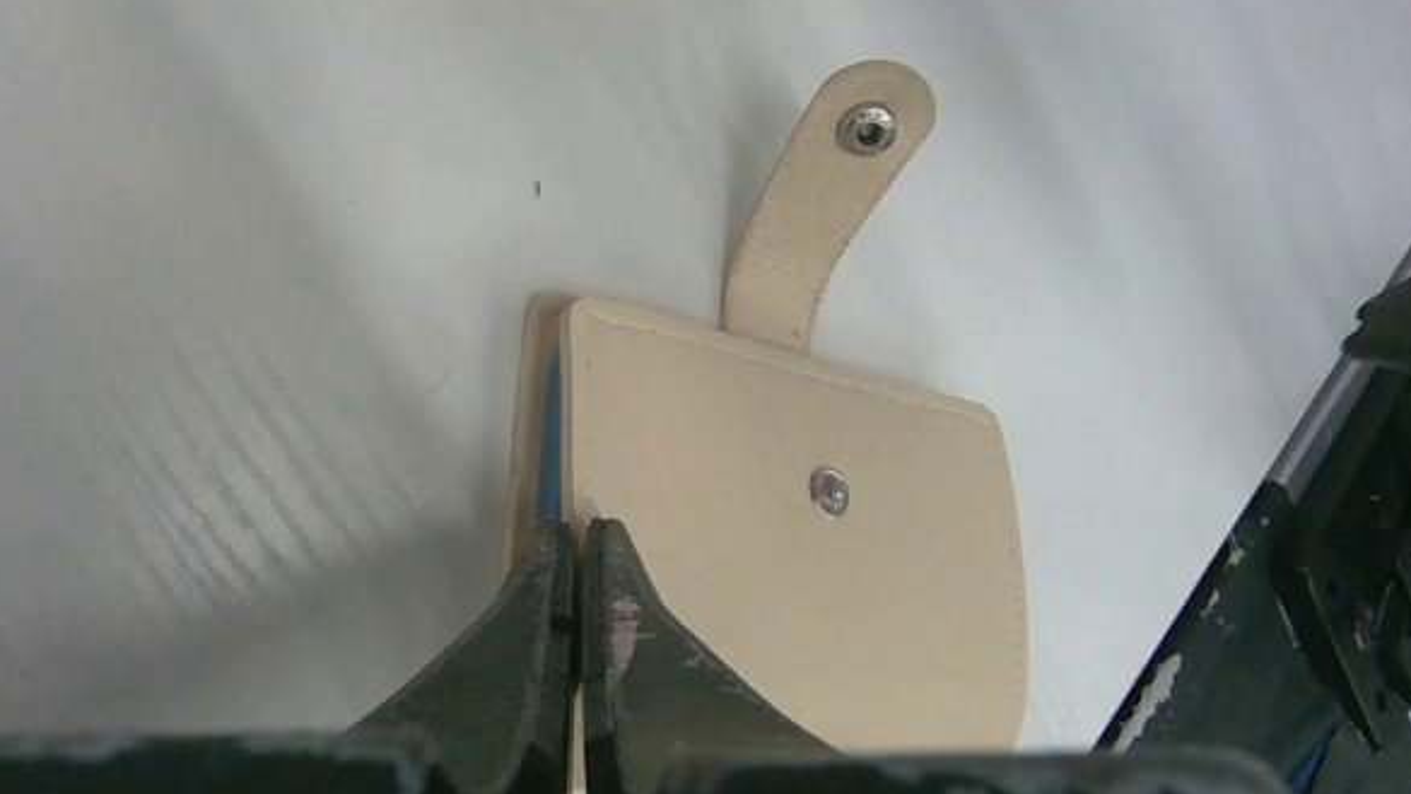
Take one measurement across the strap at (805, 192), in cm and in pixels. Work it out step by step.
Actual span ≈ 1.9 cm
Edges: (772, 174), (860, 223)
Apparent span = √((860 − 772)² + (223 − 174)²) = 101 px
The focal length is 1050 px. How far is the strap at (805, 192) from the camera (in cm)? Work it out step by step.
Distance = focal length × actual span / apparent span = 1050 × 1.9 / 101 = 19.8 cm
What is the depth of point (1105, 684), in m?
0.245
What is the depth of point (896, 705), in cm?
18.2
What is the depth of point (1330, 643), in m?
0.289
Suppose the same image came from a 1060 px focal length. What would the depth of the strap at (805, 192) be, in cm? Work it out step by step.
Distance = focal length × actual span / apparent span = 1060 × 1.9 / 101 = 19.9 cm
